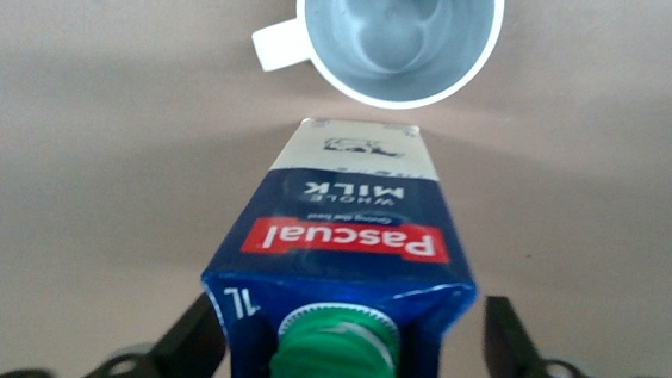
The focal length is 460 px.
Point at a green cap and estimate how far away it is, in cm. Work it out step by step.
Pixel: (335, 360)
Edge pixels: (271, 366), (396, 366)
Size in the image = 396 − 271 = 125 px
True size ≈ 3.0 cm
Distance = focal length × true size ÷ size in the image = 460 × 3.0 ÷ 125 = 11.0 cm
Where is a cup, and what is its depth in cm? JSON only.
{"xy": [400, 0], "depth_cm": 27.3}
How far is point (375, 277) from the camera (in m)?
0.116
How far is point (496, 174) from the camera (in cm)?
30.5
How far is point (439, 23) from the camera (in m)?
0.275
